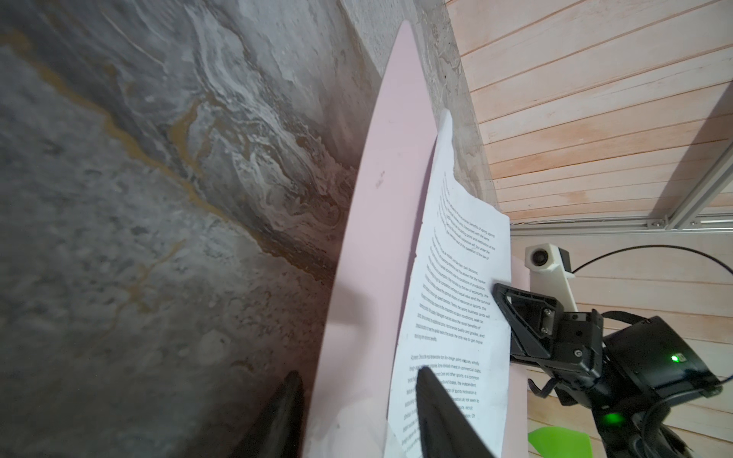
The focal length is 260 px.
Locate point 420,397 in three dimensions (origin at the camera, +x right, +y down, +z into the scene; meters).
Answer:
(0.020, 0.050, 0.086)

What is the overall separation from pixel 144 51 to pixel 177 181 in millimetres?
33

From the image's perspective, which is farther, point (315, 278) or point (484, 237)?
point (484, 237)

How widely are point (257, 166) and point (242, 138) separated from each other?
1.0cm

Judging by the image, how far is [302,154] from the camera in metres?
0.117

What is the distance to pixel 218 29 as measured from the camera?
0.285 feet

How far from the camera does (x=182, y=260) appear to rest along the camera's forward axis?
76 millimetres

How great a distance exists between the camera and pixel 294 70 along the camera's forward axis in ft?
0.374

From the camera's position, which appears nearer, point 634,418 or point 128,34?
point 128,34

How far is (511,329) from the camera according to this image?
0.934ft

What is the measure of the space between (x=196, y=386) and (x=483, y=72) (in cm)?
51.7

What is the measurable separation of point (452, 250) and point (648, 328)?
25.9cm

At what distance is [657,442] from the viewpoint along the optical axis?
26.2 centimetres

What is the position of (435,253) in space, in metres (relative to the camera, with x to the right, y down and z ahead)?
(0.057, 0.012, 0.193)

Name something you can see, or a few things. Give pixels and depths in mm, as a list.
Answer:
- printed sheet (460,297): 231 mm

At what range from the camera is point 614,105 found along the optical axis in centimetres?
43.9

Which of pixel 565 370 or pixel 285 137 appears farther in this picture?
pixel 565 370

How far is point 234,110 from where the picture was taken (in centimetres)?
9.1
